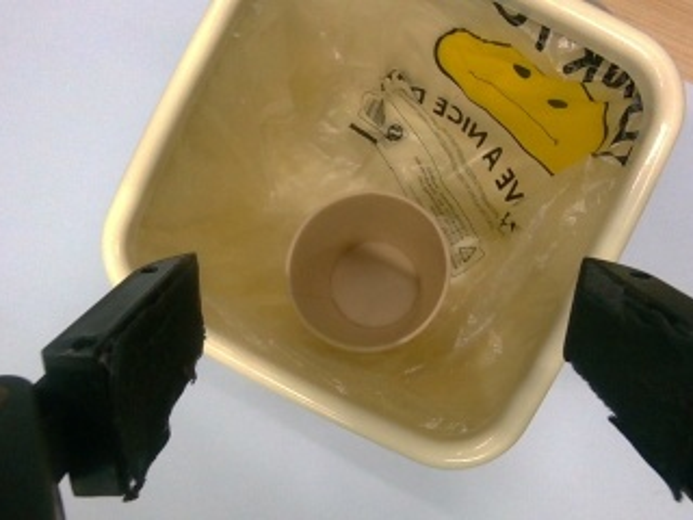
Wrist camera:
dist pixel (681, 425) to pixel (330, 172) (m)	0.249
the paper cup at (369, 271) z-depth (m)	0.289
pixel (293, 24) distance to camera (m)	0.205
estimated depth of pixel (187, 391) (m)	0.305
viewer distance to pixel (419, 490) (m)	0.295
closest between pixel (399, 293) and pixel (681, 425)	pixel (681, 425)
